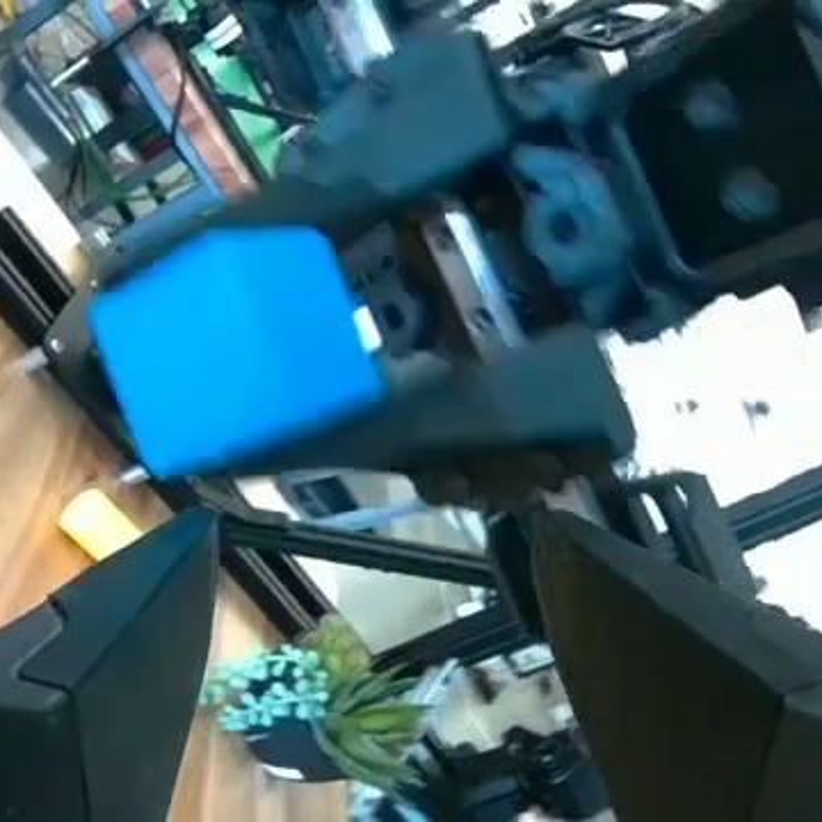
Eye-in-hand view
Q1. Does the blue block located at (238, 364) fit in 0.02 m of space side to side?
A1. no

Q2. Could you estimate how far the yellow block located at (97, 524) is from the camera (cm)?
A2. 44.3 cm

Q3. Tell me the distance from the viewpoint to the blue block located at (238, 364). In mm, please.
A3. 108 mm

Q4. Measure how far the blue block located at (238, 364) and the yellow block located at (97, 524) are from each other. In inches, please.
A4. 14.3 in

